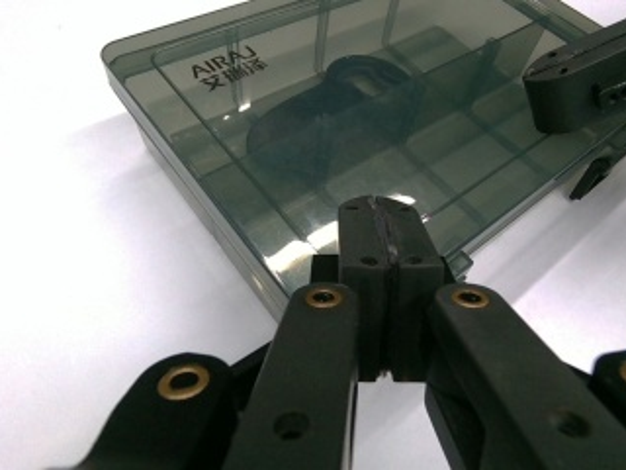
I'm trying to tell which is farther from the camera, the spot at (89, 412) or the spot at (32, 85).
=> spot at (32, 85)
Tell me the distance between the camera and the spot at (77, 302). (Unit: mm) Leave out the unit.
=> 153
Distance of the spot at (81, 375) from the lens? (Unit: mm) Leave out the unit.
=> 141
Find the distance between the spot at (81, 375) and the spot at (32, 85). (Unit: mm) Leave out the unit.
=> 146
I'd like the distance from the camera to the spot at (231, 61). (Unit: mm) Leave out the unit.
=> 187
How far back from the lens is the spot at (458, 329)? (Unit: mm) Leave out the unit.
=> 63
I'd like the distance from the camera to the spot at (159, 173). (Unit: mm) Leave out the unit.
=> 185
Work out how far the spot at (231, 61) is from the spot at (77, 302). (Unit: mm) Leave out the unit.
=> 114
